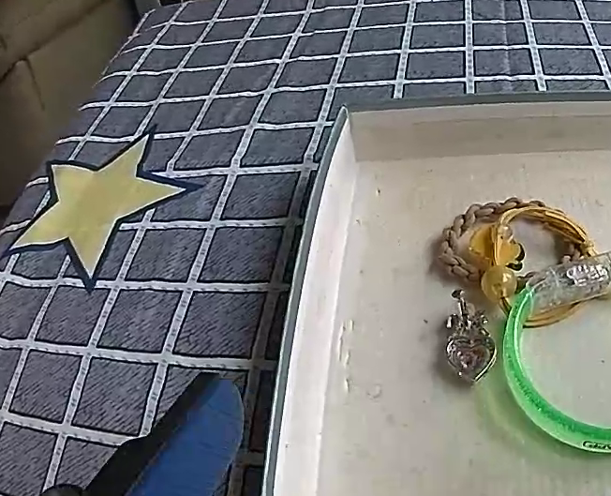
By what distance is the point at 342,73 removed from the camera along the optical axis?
0.36 metres

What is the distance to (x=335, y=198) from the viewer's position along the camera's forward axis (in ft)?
0.85

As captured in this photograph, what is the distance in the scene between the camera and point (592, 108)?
0.801 feet

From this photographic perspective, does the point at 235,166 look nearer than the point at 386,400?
No

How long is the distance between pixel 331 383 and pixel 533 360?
0.07 meters

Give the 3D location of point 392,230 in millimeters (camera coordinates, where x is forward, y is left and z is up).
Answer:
(257, -39, 8)

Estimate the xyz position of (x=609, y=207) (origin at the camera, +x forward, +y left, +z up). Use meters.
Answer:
(0.231, -0.134, 0.017)

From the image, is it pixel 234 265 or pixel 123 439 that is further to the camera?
pixel 234 265

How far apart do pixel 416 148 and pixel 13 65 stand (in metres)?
0.93

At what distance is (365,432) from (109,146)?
26.6cm

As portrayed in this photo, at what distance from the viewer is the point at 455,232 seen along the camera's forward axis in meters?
0.23

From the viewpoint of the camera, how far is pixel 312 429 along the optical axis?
19.7 centimetres

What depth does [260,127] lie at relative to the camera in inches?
13.41

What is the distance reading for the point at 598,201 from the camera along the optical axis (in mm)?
236

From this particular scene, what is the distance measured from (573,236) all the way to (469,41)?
0.655ft

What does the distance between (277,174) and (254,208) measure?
0.03 meters

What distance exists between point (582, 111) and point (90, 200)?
0.917ft

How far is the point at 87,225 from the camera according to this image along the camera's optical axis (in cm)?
32.0

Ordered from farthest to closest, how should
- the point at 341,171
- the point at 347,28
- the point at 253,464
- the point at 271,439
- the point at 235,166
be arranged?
1. the point at 347,28
2. the point at 235,166
3. the point at 341,171
4. the point at 253,464
5. the point at 271,439

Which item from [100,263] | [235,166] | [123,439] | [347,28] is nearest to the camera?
[123,439]

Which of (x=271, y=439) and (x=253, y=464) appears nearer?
(x=271, y=439)

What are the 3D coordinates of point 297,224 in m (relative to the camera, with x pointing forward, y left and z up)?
(0.277, 0.004, 0.011)

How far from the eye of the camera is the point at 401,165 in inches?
11.16
